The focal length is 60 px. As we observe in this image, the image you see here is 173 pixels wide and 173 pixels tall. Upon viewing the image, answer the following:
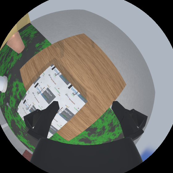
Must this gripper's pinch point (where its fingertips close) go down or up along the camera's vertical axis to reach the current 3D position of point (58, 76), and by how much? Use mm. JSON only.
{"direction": "up", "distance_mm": 65}

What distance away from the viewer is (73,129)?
0.550ft

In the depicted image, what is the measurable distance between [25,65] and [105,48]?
4.769 ft

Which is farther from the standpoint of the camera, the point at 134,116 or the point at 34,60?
the point at 34,60

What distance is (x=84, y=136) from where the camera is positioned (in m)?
0.174

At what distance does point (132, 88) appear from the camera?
1212 mm

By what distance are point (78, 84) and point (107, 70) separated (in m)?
0.140

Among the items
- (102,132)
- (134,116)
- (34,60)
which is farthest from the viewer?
(102,132)

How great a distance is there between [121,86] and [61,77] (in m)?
0.261

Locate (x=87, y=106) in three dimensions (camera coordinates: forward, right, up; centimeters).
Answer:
(19.3, 0.3, -6.7)

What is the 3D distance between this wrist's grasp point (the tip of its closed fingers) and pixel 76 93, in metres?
0.077

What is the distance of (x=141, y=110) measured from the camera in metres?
1.313

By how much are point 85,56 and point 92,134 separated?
31.7 cm

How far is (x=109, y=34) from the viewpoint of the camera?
134.7 cm

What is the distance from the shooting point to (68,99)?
0.163 metres

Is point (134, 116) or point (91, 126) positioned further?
point (91, 126)

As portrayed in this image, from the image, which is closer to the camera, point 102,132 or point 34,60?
point 34,60

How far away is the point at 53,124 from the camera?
0.139 metres

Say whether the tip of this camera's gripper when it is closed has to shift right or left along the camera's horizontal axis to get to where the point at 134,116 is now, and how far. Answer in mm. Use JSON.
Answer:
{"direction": "right", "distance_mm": 72}

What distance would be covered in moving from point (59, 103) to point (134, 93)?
1.755 metres

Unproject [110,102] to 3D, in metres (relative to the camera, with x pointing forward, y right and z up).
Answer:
(0.219, 0.097, -0.063)

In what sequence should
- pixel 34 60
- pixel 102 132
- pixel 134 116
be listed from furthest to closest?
pixel 102 132 > pixel 34 60 > pixel 134 116

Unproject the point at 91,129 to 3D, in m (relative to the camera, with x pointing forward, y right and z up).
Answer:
(0.185, 0.021, -0.168)

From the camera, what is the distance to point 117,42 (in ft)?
4.467

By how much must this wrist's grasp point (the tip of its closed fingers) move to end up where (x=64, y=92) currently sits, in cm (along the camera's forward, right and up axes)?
(6.2, -6.4, 1.9)

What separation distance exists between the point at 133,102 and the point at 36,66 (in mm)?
1839

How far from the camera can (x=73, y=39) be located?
21.3 centimetres
